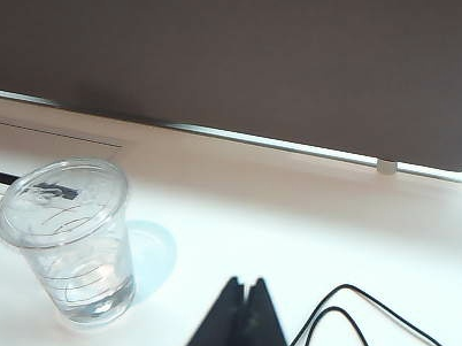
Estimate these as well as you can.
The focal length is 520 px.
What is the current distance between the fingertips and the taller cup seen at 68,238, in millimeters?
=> Something like 327mm.
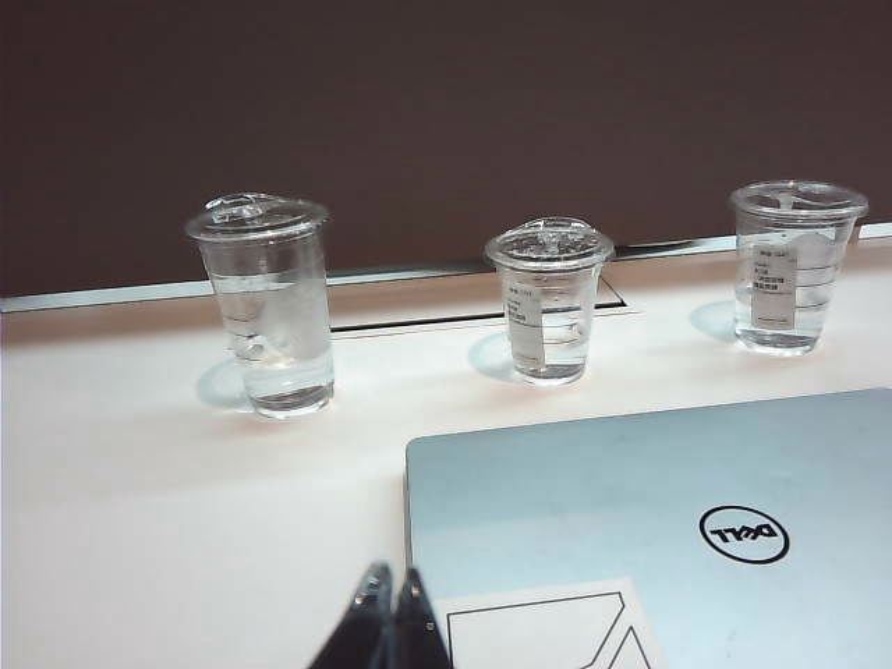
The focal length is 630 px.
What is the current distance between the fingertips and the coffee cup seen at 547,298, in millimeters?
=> Something like 373mm.
